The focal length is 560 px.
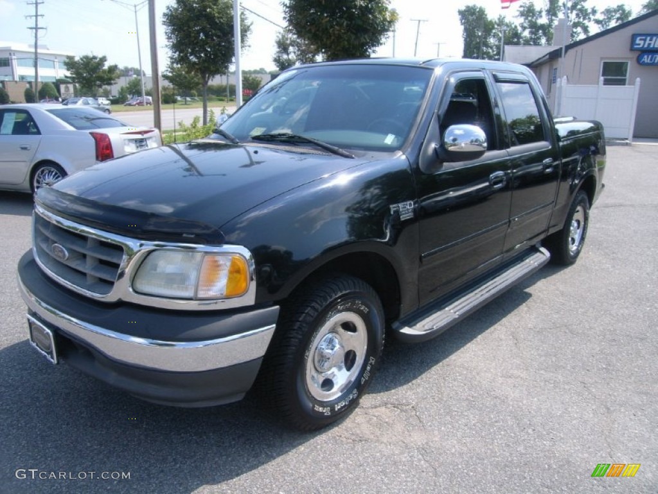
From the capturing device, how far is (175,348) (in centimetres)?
225

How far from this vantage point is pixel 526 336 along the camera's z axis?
422 centimetres

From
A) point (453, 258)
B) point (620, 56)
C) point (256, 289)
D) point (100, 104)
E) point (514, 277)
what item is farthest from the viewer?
point (100, 104)

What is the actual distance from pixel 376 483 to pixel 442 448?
462mm

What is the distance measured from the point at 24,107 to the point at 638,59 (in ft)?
73.8

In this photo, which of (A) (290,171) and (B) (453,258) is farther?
(B) (453,258)

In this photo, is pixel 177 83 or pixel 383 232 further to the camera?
pixel 177 83

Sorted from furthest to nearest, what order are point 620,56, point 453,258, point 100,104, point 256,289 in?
point 100,104
point 620,56
point 453,258
point 256,289

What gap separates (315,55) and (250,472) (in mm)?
14320

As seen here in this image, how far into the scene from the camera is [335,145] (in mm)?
3402

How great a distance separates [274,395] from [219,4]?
59.8 feet

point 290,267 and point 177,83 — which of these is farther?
point 177,83

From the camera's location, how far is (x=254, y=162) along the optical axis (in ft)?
9.92

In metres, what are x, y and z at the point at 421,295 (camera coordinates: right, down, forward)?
(0.57, 0.30, 3.42)

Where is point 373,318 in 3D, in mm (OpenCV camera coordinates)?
(241, 392, 3047)

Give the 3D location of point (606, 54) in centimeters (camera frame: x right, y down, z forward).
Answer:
(1147, -791, 2295)

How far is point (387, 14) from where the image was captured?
13.4 meters

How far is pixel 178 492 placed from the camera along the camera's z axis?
246cm

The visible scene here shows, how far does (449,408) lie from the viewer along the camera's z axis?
3213 mm

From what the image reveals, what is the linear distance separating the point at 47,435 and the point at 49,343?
540mm

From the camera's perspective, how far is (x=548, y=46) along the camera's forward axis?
133 feet

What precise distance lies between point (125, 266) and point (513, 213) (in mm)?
2934

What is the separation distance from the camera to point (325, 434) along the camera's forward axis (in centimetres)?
293
